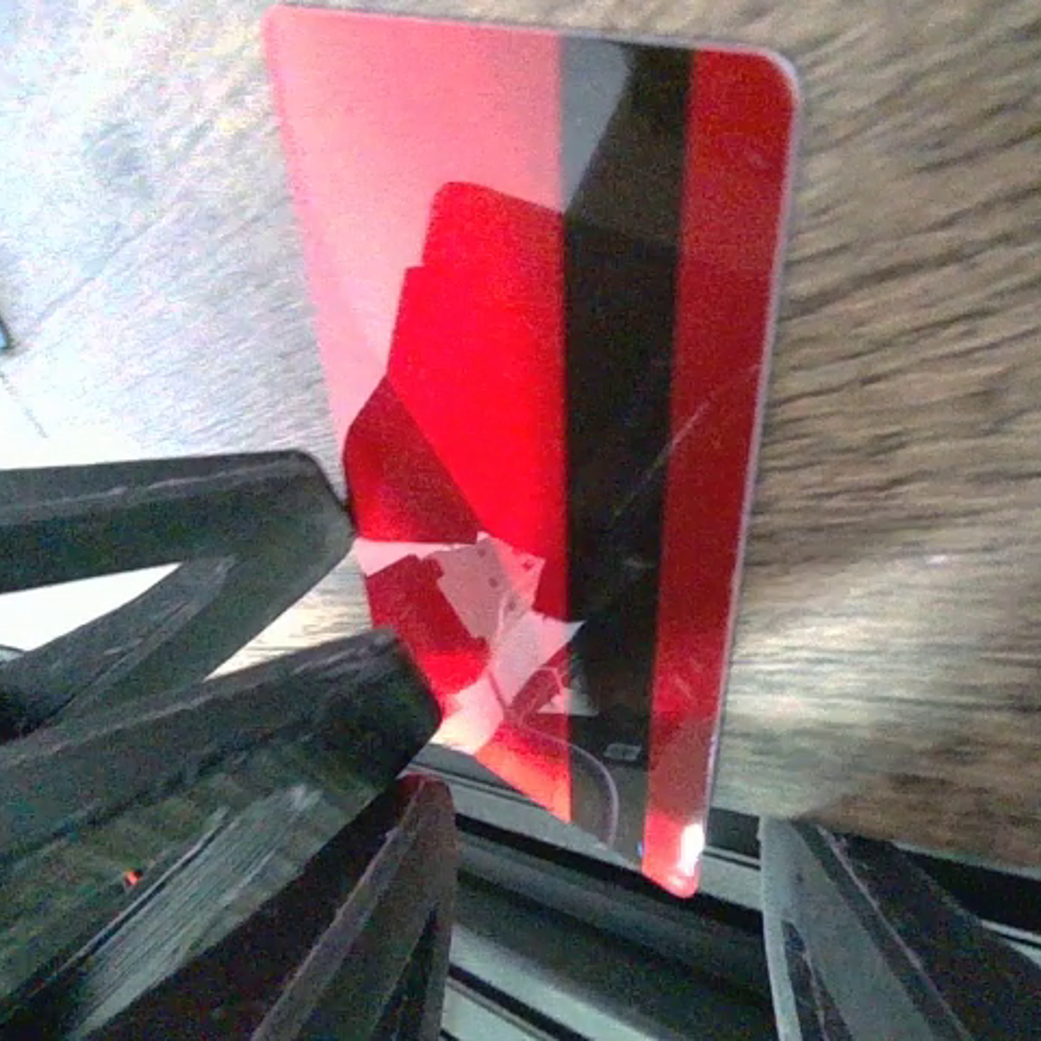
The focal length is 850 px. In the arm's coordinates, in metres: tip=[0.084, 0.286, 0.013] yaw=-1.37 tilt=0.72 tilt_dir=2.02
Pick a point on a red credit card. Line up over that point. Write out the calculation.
Red credit card: pixel (543, 215)
Where the gripper would land: (615, 818)
Error right in the picture ~ -0.009 m
Error up in the picture ~ 0.065 m
Picture right, in the arm's axes = (cos(yaw), sin(yaw)) = (cos(-1.37), sin(-1.37)) = (0.199, -0.980)
Picture up, in the arm's axes = (-sin(yaw), cos(yaw)) = (0.980, 0.199)
Move = error right * picture right + error up * picture up = -0.009 * (0.199, -0.980) + 0.065 * (0.980, 0.199) = (0.062, 0.022) m
Target = tip + move = (0.084, 0.286) + (0.062, 0.022) = (0.146, 0.308) m
Distance to move = sqrt(0.062**2 + 0.022**2) = 0.066 m
Already lined up (within 0.02 m)? 0.066 >= 0.02, so no
